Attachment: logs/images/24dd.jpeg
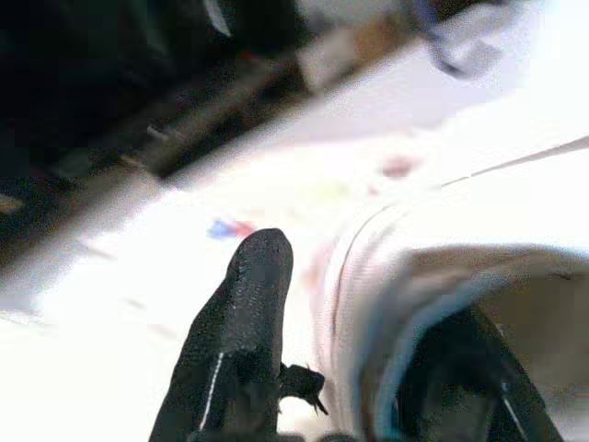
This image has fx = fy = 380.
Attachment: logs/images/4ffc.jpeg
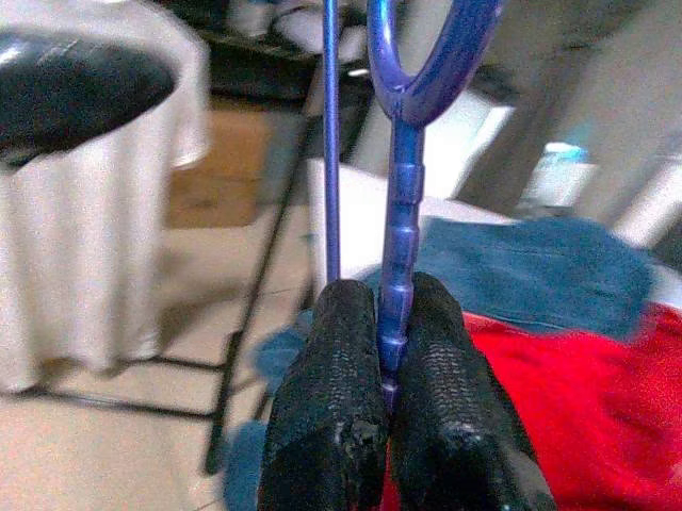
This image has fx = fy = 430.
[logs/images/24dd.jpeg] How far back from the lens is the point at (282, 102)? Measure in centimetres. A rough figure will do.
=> approximately 83 cm
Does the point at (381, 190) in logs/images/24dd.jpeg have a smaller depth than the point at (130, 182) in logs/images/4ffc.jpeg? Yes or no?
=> yes
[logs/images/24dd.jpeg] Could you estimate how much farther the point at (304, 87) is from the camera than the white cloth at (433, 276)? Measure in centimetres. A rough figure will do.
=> approximately 78 cm
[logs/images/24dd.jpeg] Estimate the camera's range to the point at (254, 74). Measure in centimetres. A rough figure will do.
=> approximately 90 cm
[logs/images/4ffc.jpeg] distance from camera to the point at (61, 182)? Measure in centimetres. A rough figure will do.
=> approximately 72 cm
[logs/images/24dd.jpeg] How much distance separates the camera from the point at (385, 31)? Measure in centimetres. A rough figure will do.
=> approximately 86 cm
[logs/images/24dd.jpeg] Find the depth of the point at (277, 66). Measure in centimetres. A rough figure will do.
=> approximately 88 cm
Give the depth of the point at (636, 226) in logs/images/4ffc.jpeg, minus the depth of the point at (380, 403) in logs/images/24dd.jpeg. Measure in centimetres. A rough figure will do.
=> 88 cm
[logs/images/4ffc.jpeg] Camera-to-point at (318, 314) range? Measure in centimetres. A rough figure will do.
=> approximately 8 cm
